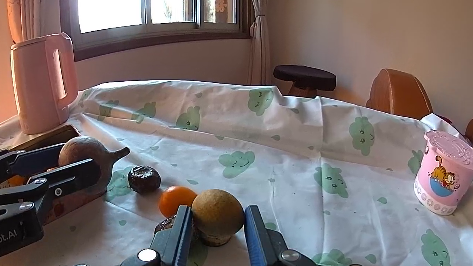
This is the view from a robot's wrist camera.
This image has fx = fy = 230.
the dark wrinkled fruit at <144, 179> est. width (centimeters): 3.7
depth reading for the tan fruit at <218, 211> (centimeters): 11.0
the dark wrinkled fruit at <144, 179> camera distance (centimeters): 23.4
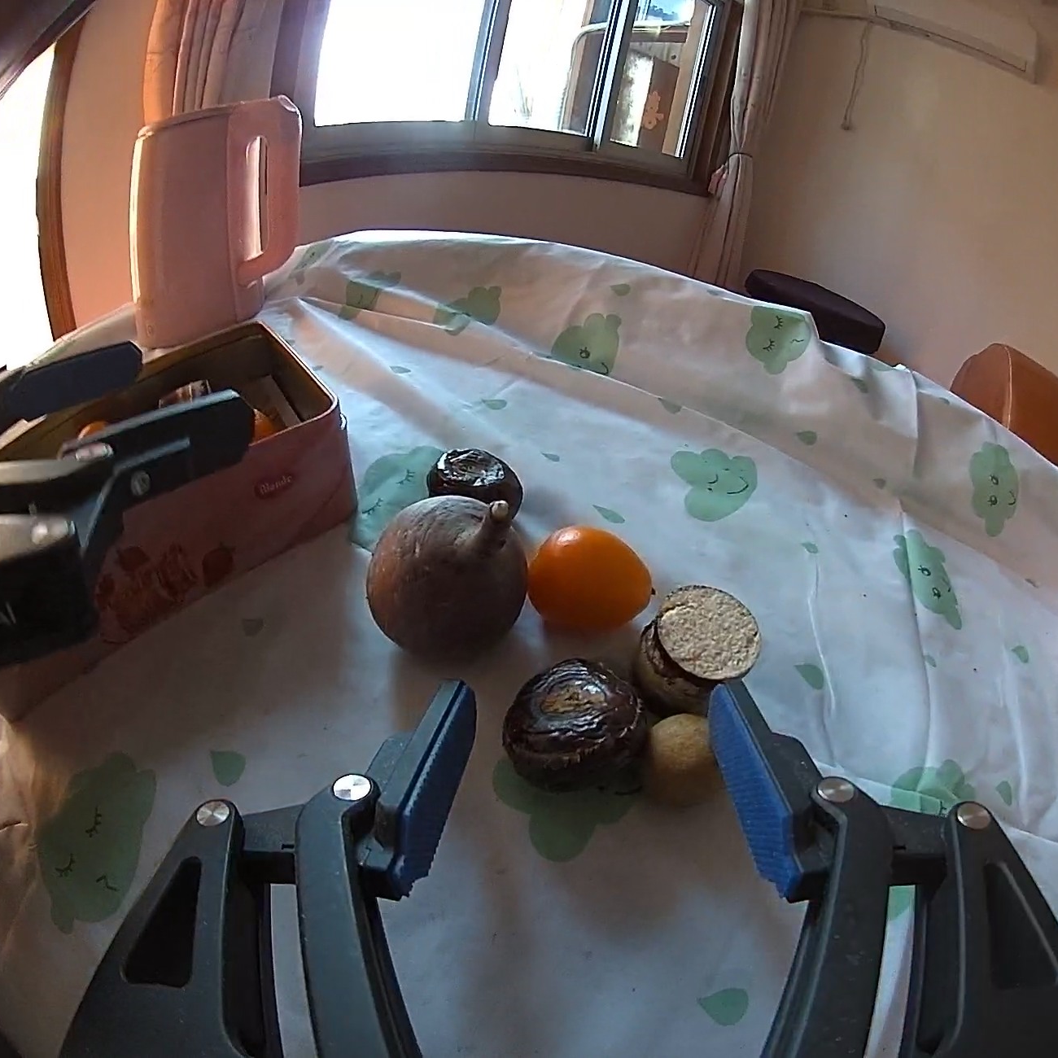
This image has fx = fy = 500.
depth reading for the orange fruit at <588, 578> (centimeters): 15.2
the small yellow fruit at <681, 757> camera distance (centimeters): 11.6
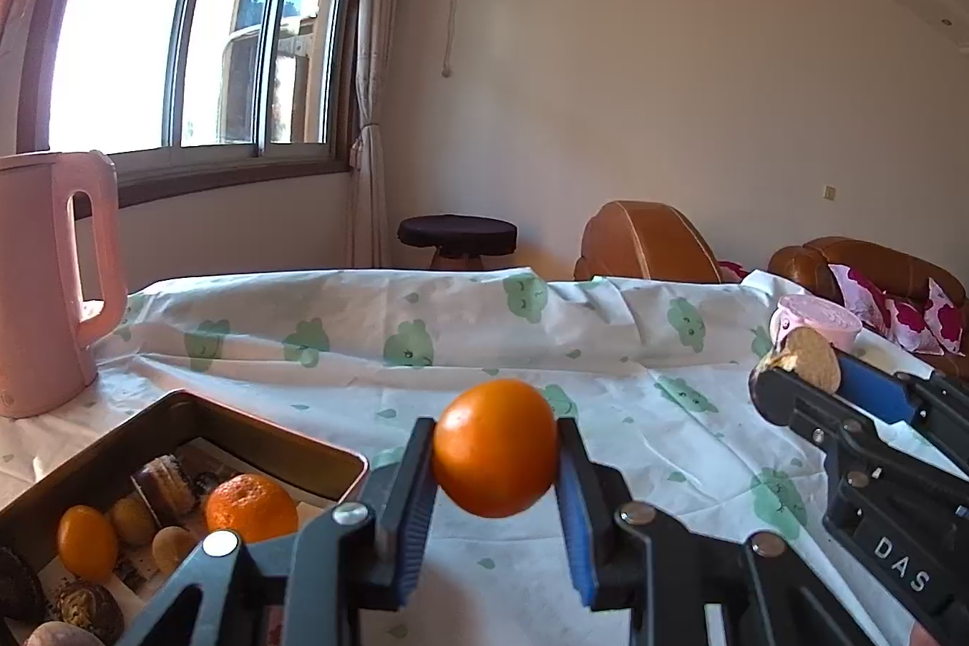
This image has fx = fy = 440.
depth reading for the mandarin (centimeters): 16.2
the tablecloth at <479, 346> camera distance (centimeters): 38.8
